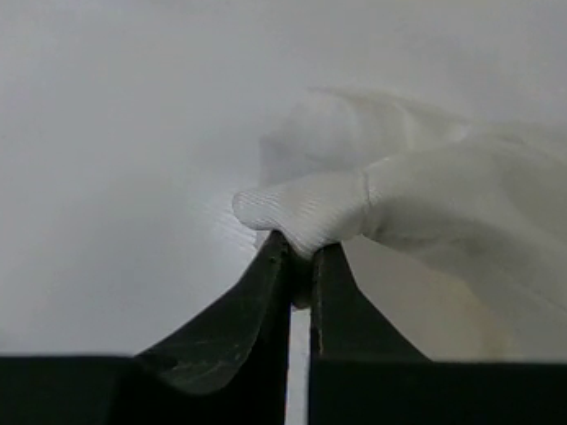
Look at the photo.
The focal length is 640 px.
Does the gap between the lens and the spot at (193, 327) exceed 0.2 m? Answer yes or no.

no

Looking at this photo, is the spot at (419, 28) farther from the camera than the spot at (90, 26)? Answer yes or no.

no

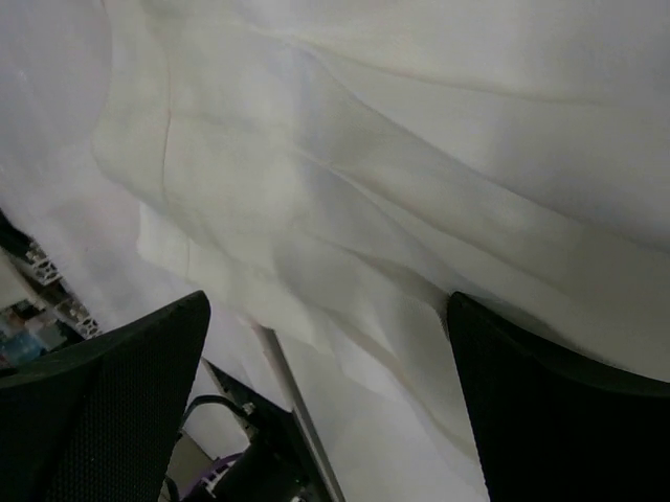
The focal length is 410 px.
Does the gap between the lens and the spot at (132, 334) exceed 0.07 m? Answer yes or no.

yes

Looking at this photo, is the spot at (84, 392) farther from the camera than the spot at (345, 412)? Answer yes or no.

no

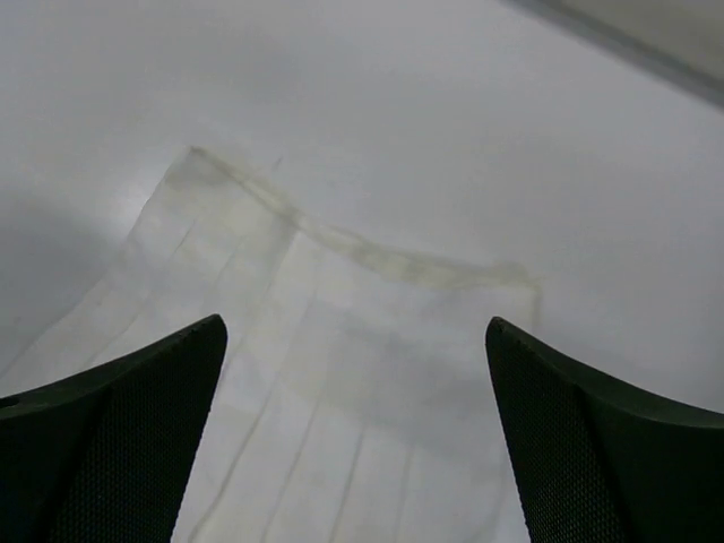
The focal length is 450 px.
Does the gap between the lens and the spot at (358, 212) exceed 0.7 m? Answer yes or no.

no

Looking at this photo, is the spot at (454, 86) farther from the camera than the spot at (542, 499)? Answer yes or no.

yes

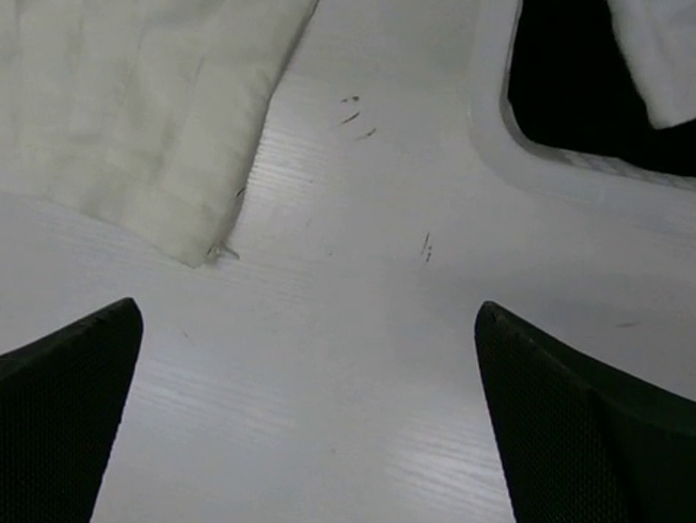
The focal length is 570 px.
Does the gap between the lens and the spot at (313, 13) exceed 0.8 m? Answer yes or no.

no

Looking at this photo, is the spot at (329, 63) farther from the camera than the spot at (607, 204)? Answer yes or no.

yes

